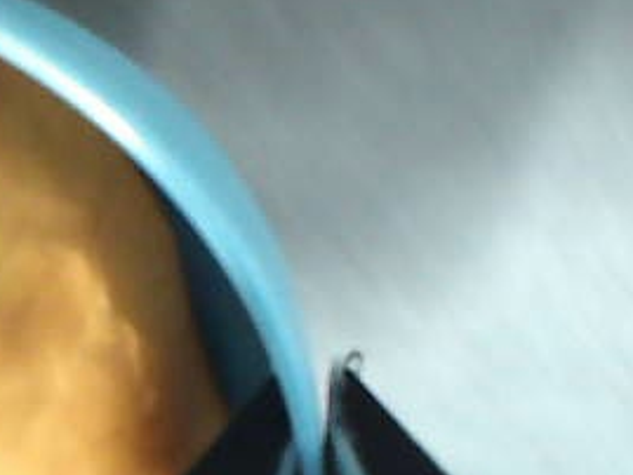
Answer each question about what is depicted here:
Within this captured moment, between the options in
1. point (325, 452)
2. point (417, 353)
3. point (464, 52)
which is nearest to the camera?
point (325, 452)

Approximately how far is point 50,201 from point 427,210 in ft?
0.271

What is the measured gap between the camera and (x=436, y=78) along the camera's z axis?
18.2 centimetres

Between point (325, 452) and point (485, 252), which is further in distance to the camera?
point (485, 252)

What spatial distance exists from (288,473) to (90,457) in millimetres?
32

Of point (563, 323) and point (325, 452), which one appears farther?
point (563, 323)

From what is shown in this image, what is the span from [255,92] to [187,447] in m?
0.075

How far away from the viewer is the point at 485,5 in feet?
0.578

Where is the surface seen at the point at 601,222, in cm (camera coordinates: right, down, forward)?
(5.0, -0.3, 18.7)

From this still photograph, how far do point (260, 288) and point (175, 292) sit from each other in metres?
0.030

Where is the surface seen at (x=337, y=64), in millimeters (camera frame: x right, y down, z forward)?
(4, -30, 183)

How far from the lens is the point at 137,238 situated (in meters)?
0.133

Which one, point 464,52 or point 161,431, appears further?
point 464,52

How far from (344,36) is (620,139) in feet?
0.166

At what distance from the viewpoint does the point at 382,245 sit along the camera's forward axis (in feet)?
0.638

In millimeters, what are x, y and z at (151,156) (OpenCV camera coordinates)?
(-17, -8, 107)

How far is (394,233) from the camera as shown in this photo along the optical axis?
0.193 metres

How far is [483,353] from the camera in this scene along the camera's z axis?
199 mm

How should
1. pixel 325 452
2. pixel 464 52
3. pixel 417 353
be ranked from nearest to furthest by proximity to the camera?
pixel 325 452, pixel 464 52, pixel 417 353

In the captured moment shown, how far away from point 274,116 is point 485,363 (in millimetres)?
61

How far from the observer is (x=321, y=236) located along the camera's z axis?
7.70 inches

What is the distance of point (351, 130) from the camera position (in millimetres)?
187

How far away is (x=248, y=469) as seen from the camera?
103 mm
